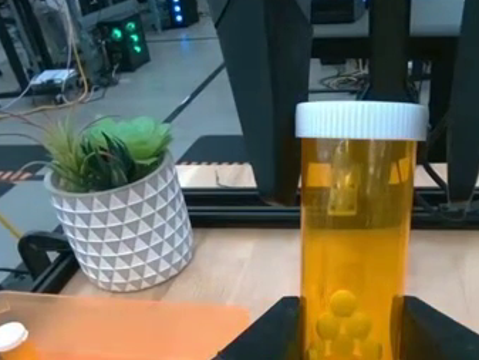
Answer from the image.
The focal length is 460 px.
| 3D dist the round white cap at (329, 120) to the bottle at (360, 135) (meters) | 0.007 |
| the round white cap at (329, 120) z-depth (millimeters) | 85 |
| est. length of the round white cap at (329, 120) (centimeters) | 2.5 |
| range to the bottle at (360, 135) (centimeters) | 8.4 |
